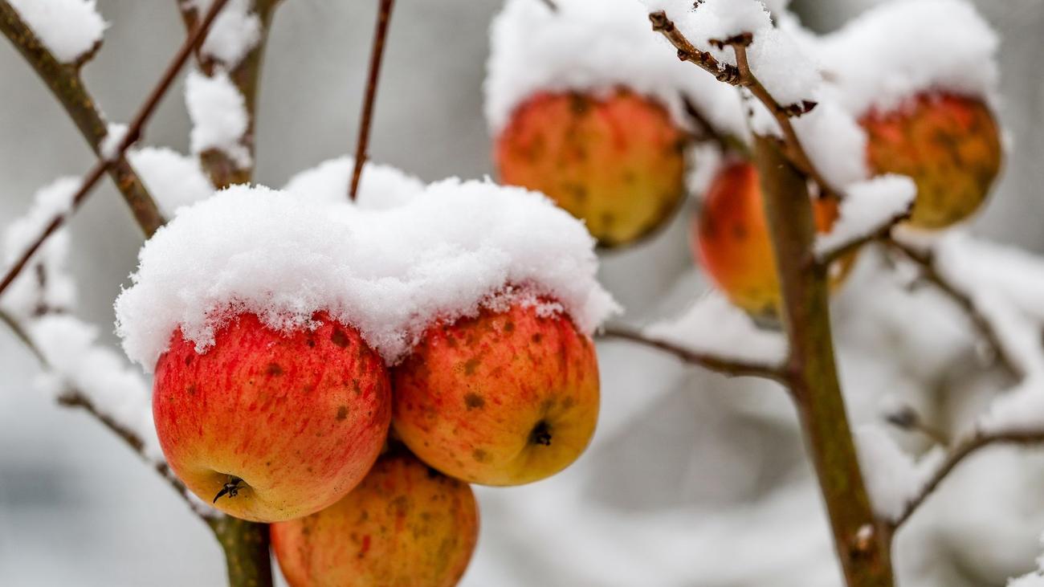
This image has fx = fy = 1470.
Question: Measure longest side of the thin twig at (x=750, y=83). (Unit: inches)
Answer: Roughly 2.6 inches.

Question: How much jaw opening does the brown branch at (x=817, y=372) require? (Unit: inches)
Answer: I'd estimate 0.6 inches.

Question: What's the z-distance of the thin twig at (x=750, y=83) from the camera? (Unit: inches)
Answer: 15.4 inches.

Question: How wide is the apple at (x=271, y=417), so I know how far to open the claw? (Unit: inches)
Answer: Best guess: 2.5 inches.

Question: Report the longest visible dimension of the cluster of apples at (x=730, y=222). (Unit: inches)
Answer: Looks like 8.1 inches.

